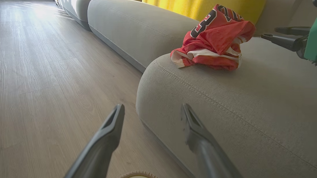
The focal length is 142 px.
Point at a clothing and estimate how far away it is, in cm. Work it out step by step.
Pixel: (215, 43)
Edges: (194, 28), (240, 65)
Size in the image = √((240 − 194)² + (65 − 28)²) = 59 px
Real size ≈ 15.5 cm
Depth = focal length × real size ÷ size in the image = 142 × 15.5 ÷ 59 = 37.3 cm
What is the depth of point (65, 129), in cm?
57.2
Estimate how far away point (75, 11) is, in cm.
151.5
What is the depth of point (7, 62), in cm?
89.7
